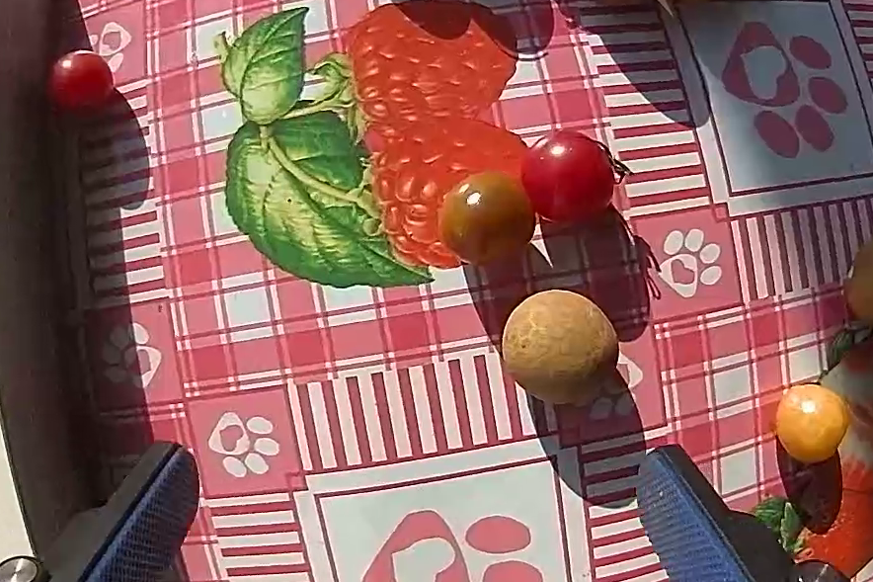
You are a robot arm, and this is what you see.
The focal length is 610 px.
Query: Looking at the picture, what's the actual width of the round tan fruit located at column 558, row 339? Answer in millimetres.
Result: 26
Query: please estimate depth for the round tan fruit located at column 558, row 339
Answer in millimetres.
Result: 128
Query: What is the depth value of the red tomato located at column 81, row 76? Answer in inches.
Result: 6
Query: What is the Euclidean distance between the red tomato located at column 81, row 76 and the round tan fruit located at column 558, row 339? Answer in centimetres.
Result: 14
